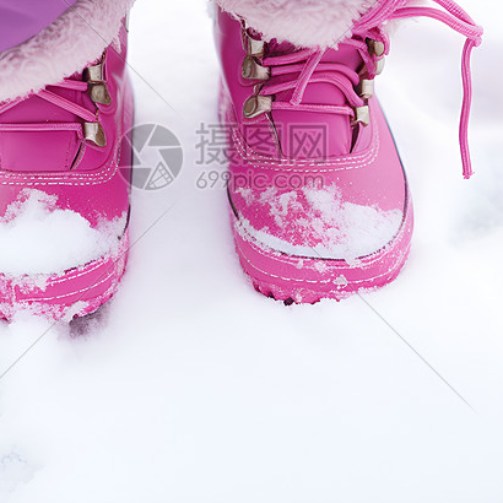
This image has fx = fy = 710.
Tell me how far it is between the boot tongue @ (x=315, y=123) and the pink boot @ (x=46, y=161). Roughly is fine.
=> Close to 13 cm.
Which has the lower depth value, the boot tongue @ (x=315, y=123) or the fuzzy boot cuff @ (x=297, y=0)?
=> The fuzzy boot cuff is closer.
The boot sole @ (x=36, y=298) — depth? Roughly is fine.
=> The depth is 31 cm.
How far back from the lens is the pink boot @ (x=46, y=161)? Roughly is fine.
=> Approximately 33 cm.
